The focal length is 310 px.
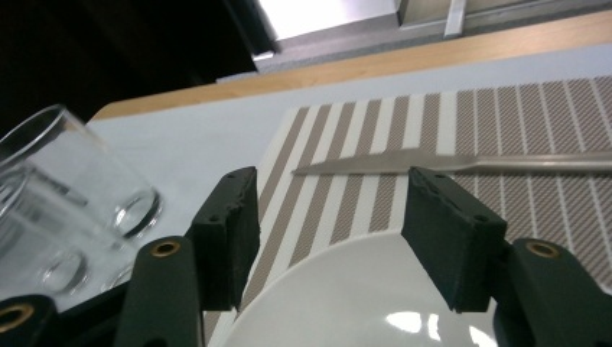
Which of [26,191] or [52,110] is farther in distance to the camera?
[52,110]

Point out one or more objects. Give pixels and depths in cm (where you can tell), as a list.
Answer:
- knife [446,164]: 19.3 cm
- glass [71,188]

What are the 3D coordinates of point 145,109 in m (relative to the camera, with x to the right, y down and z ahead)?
(-0.261, -0.104, 0.511)

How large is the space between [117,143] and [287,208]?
31.3cm

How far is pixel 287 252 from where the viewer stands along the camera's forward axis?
201mm

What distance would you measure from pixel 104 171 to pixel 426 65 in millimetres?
294

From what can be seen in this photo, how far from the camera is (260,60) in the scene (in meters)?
1.970

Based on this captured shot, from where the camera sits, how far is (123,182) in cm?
25.2

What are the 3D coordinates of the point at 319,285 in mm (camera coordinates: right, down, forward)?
(8, 59, 164)

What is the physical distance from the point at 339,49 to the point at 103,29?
42.36 inches

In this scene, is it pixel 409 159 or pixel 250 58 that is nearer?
pixel 409 159

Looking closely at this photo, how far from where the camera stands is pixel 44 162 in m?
0.202

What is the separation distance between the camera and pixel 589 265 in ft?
0.446

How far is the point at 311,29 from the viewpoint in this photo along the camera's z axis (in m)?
1.784

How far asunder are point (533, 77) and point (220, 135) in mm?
272

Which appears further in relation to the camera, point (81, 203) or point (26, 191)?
point (81, 203)

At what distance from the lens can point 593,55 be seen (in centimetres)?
20.5

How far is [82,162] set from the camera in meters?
0.221
